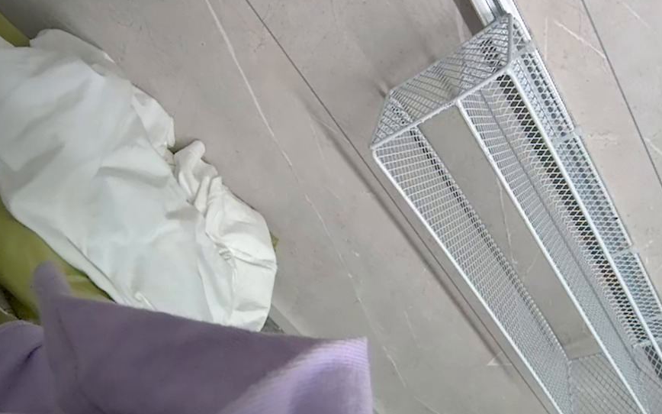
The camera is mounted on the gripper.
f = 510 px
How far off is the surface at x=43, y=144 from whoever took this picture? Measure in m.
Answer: The depth is 0.362 meters.
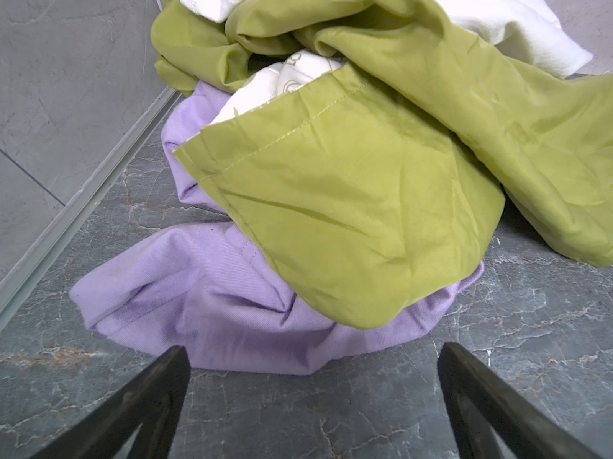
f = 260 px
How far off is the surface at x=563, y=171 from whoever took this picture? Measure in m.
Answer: The depth is 0.151 meters.
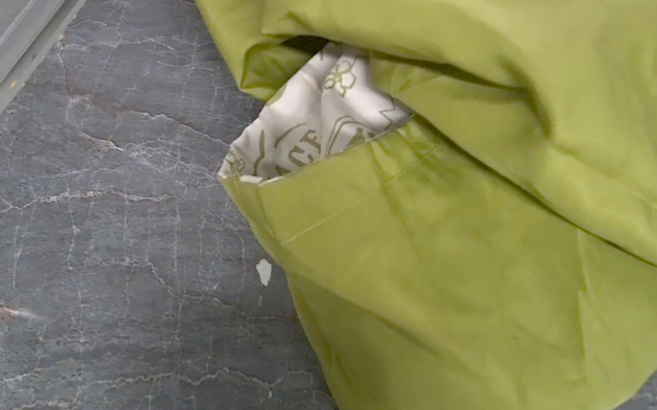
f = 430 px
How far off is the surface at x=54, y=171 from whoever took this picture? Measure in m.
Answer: The depth is 0.179 meters.
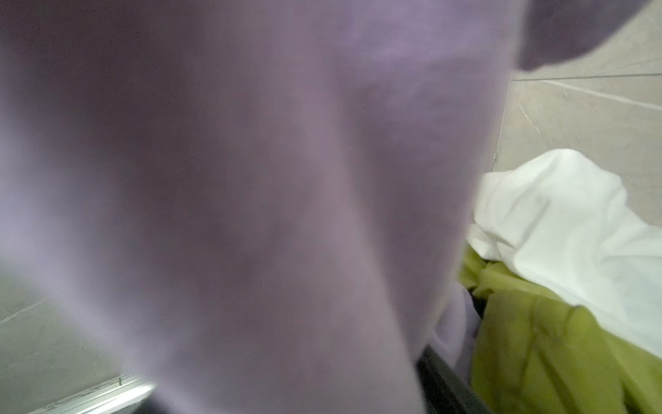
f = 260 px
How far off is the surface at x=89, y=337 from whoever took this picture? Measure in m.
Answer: The depth is 0.288 meters.
